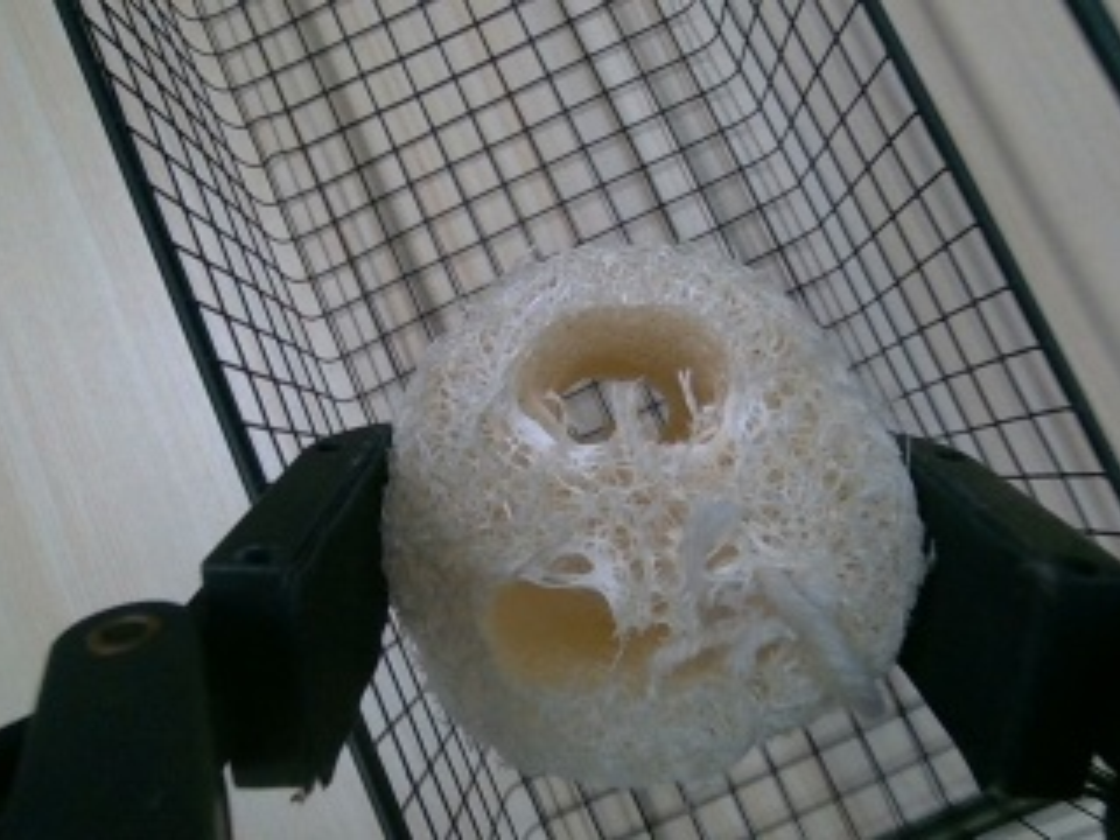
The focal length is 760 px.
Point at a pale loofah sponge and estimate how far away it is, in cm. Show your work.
Location: (652, 586)
Edges: (530, 262), (744, 750)
Apparent size = √((744 − 530)² + (750 − 262)²) = 533 px
Real size ≈ 5.1 cm
Depth = focal length × real size ÷ apparent size = 760 × 5.1 ÷ 533 = 7.3 cm
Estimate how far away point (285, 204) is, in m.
0.230
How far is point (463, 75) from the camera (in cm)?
22.9
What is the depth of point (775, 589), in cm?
6.7
